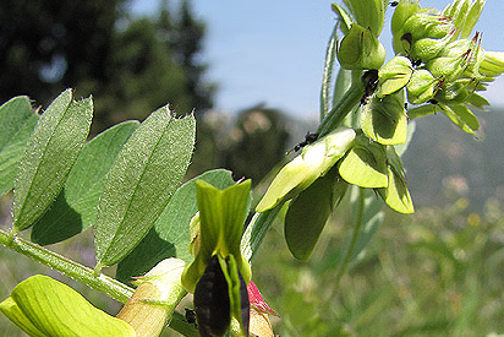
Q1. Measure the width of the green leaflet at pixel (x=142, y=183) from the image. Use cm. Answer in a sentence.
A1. The width of the green leaflet at pixel (x=142, y=183) is 0.8 cm.

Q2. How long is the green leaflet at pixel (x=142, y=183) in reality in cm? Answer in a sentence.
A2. End to end, the green leaflet at pixel (x=142, y=183) spans about 2.0 cm.

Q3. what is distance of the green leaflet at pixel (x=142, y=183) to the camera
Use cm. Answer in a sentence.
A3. The green leaflet at pixel (x=142, y=183) sits 13.0 cm from the camera.

